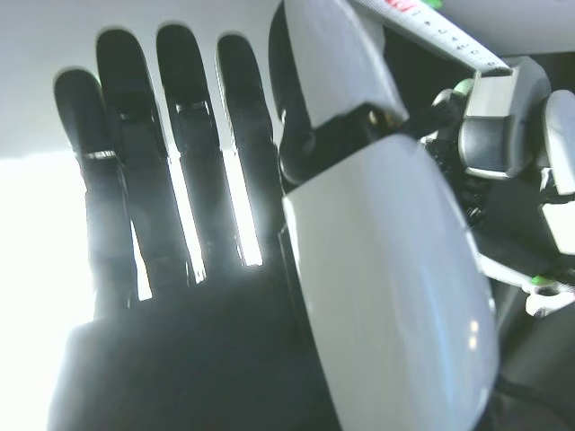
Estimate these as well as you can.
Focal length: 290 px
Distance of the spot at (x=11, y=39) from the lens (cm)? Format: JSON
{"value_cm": 20.2}
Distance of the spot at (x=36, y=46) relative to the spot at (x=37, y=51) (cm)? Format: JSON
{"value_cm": 0.4}
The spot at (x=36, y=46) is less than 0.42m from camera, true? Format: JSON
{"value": true}
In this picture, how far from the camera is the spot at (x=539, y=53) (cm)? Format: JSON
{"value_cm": 47.7}
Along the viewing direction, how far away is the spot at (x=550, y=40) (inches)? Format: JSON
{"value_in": 16.5}
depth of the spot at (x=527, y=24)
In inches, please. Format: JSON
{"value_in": 15.0}
